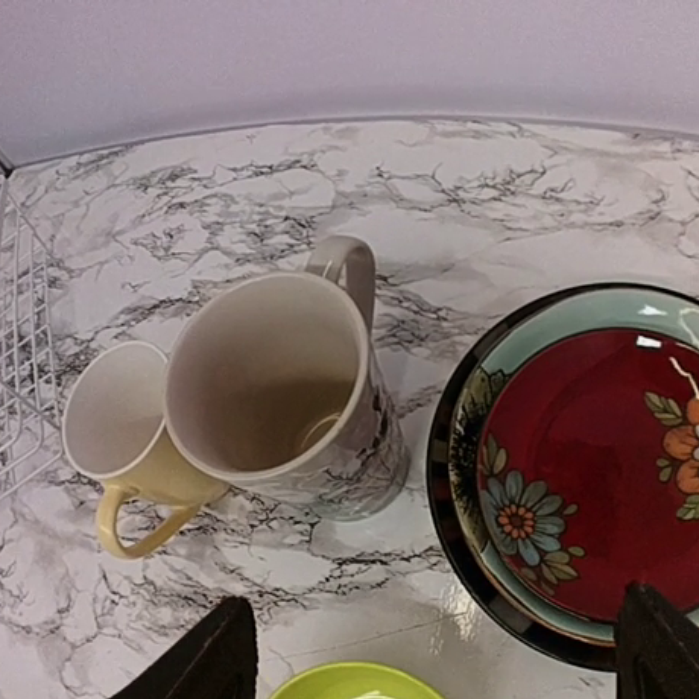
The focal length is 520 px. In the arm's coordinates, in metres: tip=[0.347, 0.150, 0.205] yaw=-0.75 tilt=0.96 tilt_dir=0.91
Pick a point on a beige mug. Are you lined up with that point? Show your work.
Beige mug: pixel (116, 439)
Spot straight below the gripper: (477, 624)
Offset right in the picture ≈ -0.210 m
Offset up in the picture ≈ 0.096 m
Picture right, in the arm's axes = (cos(yaw), sin(yaw)) = (cos(-0.75), sin(-0.75)) = (0.732, -0.682)
Picture up, in the arm's axes = (-sin(yaw), cos(yaw)) = (0.682, 0.732)
Move = offset right × picture right + offset up × picture up = -0.210 × (0.732, -0.682) + 0.096 × (0.682, 0.732) = (-0.088, 0.213) m
New position = tip + move = (0.347, 0.150) + (-0.088, 0.213) = (0.259, 0.363) m
Length of the move = √((-0.088)² + 0.213²) = 0.230 m
Lined up (within 0.02 m)? 0.230 ≥ 0.02, so no
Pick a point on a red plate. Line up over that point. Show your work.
Red plate: pixel (626, 456)
Spot straight below the gripper: (477, 624)
Offset right in the picture ≈ 0.084 m
Offset up in the picture ≈ 0.080 m
Picture right, in the arm's axes = (cos(yaw), sin(yaw)) = (cos(-0.75), sin(-0.75)) = (0.732, -0.682)
Picture up, in the arm's axes = (-sin(yaw), cos(yaw)) = (0.682, 0.732)
Move = offset right × picture right + offset up × picture up = 0.084 × (0.732, -0.682) + 0.080 × (0.682, 0.732) = (0.116, 0.001) m
New position = tip + move = (0.347, 0.150) + (0.116, 0.001) = (0.463, 0.151) m
Length of the move = √(0.116² + 0.001²) = 0.116 m
Lined up before moving (within 0.02 m)? 0.116 ≥ 0.02, so no
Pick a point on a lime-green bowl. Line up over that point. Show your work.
Lime-green bowl: pixel (336, 695)
Spot straight below the gripper: (477, 624)
Offset right in the picture ≈ -0.075 m
Offset up in the picture ≈ -0.040 m
Picture right, in the arm's axes = (cos(yaw), sin(yaw)) = (cos(-0.75), sin(-0.75)) = (0.732, -0.682)
Picture up, in the arm's axes = (-sin(yaw), cos(yaw)) = (0.682, 0.732)
Move = offset right × picture right + offset up × picture up = -0.075 × (0.732, -0.682) + (-0.040) × (0.682, 0.732) = (-0.082, 0.022) m
New position = tip + move = (0.347, 0.150) + (-0.082, 0.022) = (0.265, 0.172) m
Length of the move = √((-0.082)² + 0.022²) = 0.085 m
Lined up before moving (within 0.02 m)? 0.085 ≥ 0.02, so no
